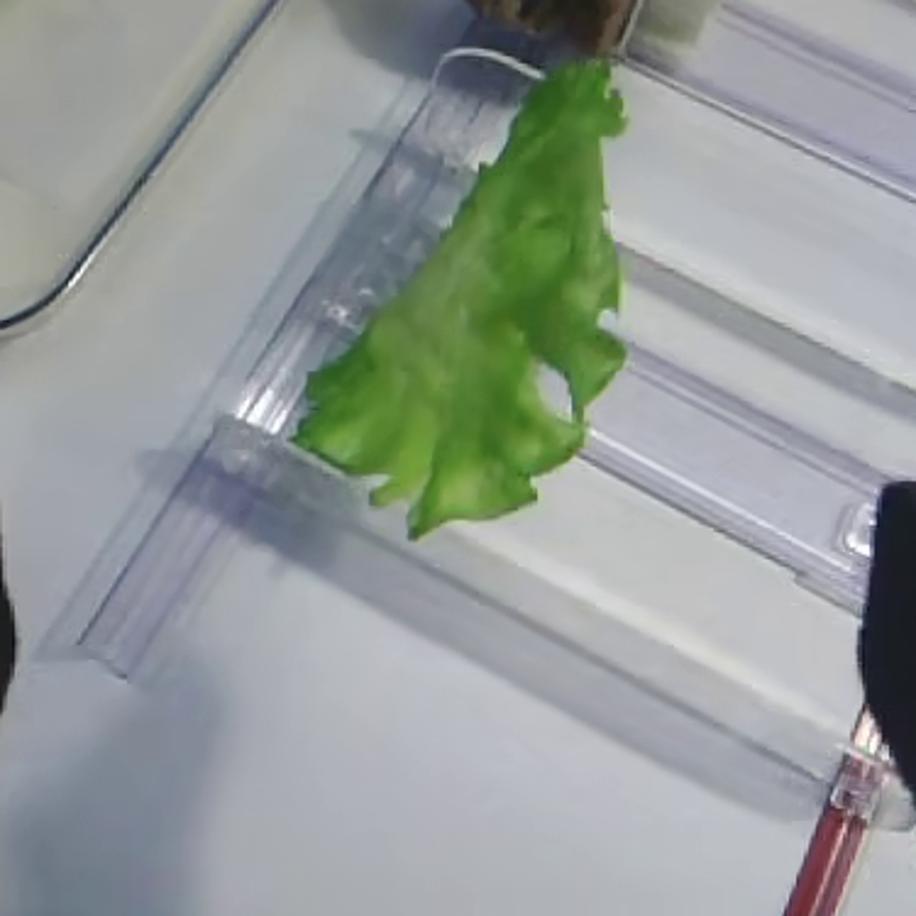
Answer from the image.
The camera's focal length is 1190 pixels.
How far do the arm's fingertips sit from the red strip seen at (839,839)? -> 20.5cm
